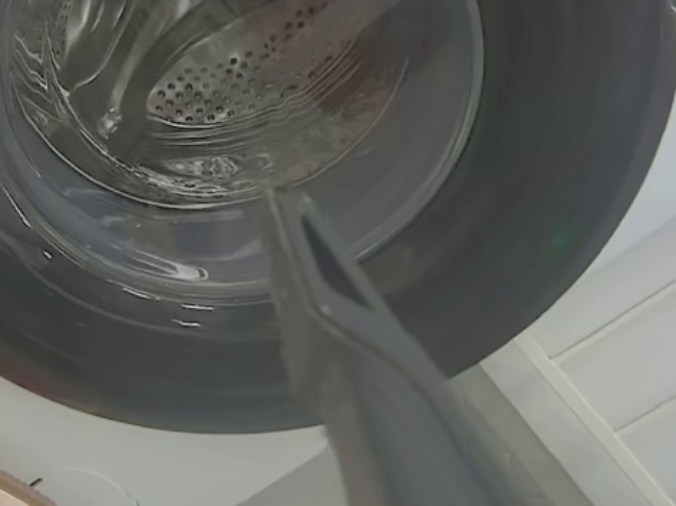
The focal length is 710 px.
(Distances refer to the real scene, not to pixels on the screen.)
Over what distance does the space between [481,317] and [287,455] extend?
24.6 centimetres

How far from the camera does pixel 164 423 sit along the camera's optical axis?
20.46 inches

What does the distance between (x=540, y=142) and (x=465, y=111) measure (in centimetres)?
4.5

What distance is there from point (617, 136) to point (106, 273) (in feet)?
1.071

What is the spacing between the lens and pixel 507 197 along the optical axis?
471 mm

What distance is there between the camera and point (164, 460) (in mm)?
632

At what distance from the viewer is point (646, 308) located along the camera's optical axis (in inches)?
70.30

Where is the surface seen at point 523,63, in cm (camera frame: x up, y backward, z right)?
(10.7, -42.6, 10.1)

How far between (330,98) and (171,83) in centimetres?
11.0

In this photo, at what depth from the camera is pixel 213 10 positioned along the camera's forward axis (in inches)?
17.54

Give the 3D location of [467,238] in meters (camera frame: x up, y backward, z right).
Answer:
(0.010, -0.488, 0.078)

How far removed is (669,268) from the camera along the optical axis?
176.8cm

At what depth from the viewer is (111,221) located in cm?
51.1

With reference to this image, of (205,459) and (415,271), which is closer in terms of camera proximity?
(415,271)

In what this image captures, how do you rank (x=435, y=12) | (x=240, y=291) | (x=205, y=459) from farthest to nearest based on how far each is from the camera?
(x=205, y=459) > (x=240, y=291) > (x=435, y=12)

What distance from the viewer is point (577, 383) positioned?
6.151 ft

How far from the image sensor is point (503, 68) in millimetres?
432

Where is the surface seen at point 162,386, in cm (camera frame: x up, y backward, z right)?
(-9.6, -50.0, -12.3)

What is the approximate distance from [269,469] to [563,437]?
1.413m

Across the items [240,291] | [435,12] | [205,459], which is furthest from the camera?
[205,459]

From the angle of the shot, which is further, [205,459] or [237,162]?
[205,459]

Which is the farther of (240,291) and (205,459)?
(205,459)

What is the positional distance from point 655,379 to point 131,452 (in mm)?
1404
